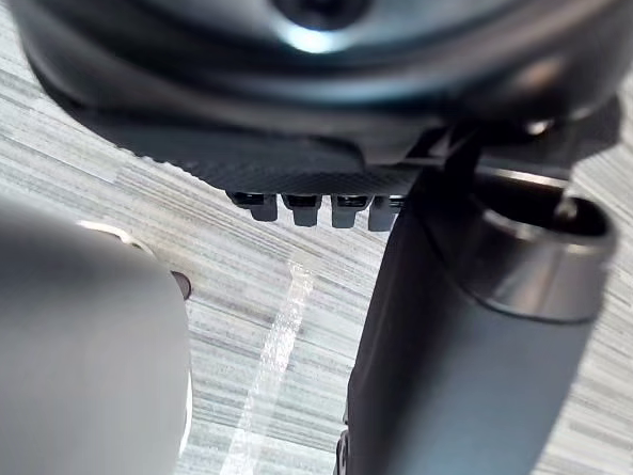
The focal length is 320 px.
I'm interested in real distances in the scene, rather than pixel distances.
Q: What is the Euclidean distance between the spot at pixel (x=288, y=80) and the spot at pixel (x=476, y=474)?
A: 2.8 in or so.
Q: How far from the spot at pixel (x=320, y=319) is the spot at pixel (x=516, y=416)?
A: Around 22.5 in, point to point.
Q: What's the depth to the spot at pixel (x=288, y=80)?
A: Roughly 1.7 in from the viewpoint.
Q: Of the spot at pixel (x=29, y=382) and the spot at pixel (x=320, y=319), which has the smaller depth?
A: Closer: the spot at pixel (x=29, y=382)
